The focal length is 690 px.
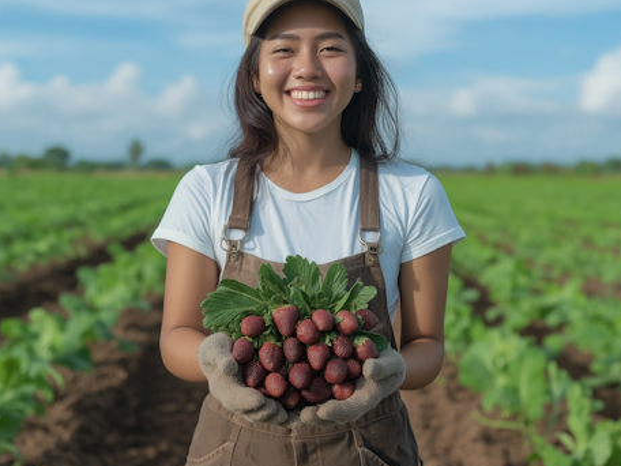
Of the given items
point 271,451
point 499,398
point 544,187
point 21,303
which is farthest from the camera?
point 544,187

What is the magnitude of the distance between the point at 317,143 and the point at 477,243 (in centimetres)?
901

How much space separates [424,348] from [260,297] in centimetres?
49

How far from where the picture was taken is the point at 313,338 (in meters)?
1.53

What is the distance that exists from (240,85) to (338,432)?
0.99 m

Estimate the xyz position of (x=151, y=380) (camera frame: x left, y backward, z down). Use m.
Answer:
(1.24, -5.45, 1.16)

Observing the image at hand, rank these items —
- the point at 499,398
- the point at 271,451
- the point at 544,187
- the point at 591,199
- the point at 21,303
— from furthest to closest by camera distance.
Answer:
1. the point at 544,187
2. the point at 591,199
3. the point at 21,303
4. the point at 499,398
5. the point at 271,451

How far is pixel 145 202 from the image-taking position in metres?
27.5

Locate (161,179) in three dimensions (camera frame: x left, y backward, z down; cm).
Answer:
(1415, -6542, -511)

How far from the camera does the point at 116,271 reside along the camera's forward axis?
697cm

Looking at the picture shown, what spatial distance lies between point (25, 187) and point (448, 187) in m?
33.3

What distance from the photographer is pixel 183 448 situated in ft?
14.2

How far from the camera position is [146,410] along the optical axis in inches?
191

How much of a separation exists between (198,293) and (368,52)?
0.83 meters

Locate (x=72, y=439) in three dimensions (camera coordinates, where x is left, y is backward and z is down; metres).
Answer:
(1.35, -3.97, 1.17)

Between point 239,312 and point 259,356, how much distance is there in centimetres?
12

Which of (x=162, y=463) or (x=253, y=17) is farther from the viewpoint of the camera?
(x=162, y=463)

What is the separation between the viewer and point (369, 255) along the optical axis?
1.80 meters

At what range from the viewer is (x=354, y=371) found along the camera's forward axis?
154cm

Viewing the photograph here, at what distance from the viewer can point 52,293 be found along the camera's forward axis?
8.61 metres

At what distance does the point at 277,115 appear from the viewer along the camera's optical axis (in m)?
1.94

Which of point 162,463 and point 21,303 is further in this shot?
point 21,303
